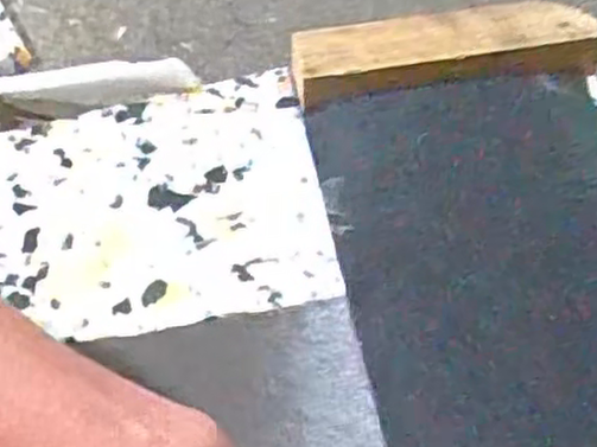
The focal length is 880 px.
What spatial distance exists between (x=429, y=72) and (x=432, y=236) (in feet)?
0.345

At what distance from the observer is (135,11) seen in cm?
63.7

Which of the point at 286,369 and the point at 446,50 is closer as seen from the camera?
the point at 286,369

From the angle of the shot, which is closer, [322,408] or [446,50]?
[322,408]

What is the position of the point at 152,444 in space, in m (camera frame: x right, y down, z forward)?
(-0.046, 0.070, 0.277)

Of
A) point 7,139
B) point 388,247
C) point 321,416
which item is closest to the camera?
point 321,416

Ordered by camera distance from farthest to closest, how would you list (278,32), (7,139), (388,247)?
(278,32) > (7,139) > (388,247)

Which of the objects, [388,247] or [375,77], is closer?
[388,247]

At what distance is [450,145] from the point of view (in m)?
0.467

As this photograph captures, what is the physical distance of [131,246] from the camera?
17.32 inches

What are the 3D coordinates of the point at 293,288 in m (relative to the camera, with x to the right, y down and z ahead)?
(-0.002, 0.031, 0.423)

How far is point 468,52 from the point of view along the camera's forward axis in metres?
0.493

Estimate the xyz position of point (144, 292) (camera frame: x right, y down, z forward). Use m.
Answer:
(-0.074, 0.033, 0.421)

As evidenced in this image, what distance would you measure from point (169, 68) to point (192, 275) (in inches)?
5.48

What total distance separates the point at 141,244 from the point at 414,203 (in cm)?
14.0

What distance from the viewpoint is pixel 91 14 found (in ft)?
2.069

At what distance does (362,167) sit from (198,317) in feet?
0.394

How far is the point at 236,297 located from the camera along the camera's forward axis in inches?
16.59

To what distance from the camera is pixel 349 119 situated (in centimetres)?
48.4

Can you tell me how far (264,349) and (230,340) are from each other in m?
0.016

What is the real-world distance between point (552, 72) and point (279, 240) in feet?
0.633

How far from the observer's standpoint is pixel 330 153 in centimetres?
47.1

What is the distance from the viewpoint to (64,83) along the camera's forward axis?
51.8 centimetres
